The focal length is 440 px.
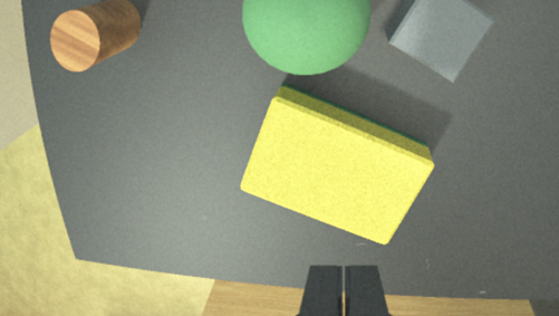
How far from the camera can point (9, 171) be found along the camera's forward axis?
1.319 meters

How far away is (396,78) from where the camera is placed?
0.223m

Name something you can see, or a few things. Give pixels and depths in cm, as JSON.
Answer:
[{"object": "ball", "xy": [306, 11], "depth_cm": 16.2}, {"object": "sponge", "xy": [336, 164], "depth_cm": 22.0}, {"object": "cylinder", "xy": [94, 32], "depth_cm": 19.3}, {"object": "cube", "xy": [439, 27], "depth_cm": 17.5}]

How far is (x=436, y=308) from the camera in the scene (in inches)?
27.23

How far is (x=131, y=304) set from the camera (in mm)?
1489

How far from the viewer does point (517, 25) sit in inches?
7.79

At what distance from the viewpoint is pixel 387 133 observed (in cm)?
22.3

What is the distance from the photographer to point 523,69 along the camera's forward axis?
0.679 feet

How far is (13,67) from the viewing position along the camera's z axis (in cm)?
55.4
